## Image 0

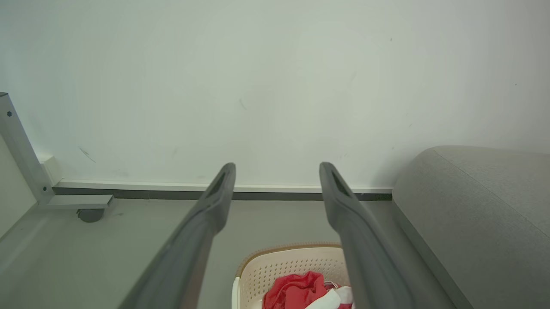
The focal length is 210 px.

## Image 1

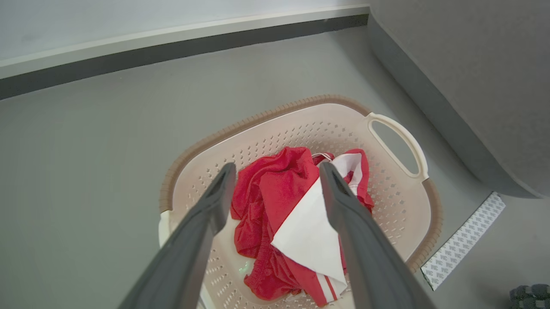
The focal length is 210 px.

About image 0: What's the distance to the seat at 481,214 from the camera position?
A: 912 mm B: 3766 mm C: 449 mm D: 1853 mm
C
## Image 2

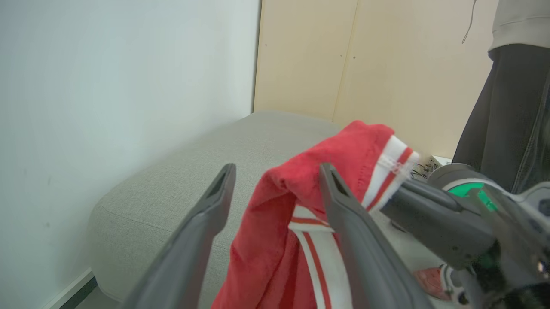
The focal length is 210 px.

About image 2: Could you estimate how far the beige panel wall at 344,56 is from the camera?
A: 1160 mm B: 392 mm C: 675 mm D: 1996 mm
A
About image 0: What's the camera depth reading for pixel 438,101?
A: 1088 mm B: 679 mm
B
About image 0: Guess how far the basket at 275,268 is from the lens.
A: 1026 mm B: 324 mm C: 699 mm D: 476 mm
D
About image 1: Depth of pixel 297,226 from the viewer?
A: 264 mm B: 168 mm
A
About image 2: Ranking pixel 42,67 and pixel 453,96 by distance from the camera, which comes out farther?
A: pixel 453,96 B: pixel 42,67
A
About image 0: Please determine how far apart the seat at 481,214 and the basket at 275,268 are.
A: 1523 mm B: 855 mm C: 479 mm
C
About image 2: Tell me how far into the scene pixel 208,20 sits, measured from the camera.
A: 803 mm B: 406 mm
A
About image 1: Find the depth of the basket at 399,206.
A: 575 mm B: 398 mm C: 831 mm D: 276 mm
D
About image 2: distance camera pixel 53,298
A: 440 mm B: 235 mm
A
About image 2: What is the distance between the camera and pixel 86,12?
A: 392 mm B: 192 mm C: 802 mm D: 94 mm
A
